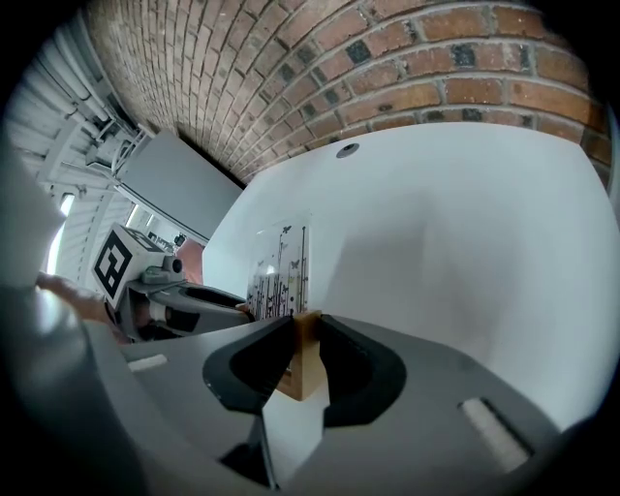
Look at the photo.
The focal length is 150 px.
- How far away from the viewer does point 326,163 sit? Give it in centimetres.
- 33.1 cm
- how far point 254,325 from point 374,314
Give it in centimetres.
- 10.3 cm
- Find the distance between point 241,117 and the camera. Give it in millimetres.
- 450 mm
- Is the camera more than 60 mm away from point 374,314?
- yep
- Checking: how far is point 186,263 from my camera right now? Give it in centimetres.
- 127.9 cm
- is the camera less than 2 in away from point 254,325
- nope
